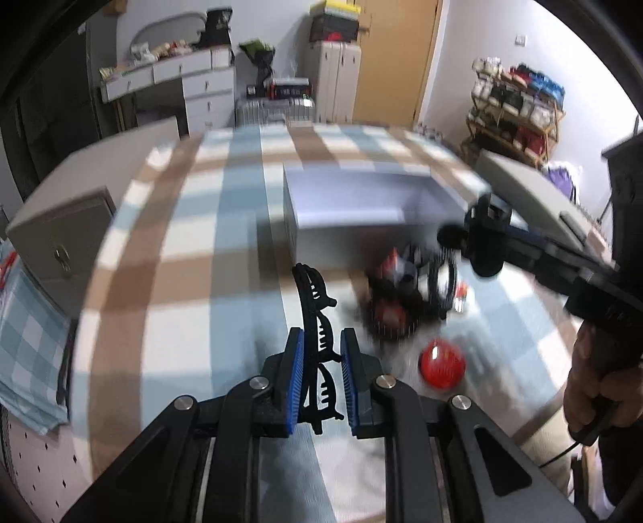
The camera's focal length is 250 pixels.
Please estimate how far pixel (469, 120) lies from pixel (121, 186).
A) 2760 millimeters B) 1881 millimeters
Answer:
B) 1881 millimeters
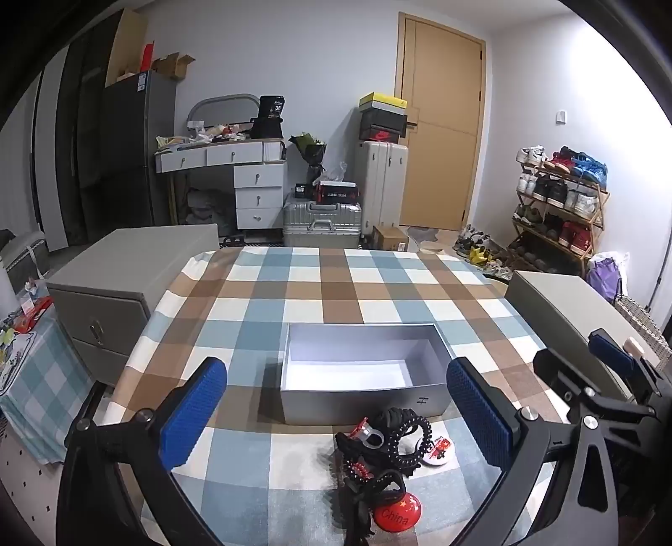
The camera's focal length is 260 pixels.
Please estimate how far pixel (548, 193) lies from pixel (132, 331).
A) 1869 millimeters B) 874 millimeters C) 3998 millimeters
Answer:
A) 1869 millimeters
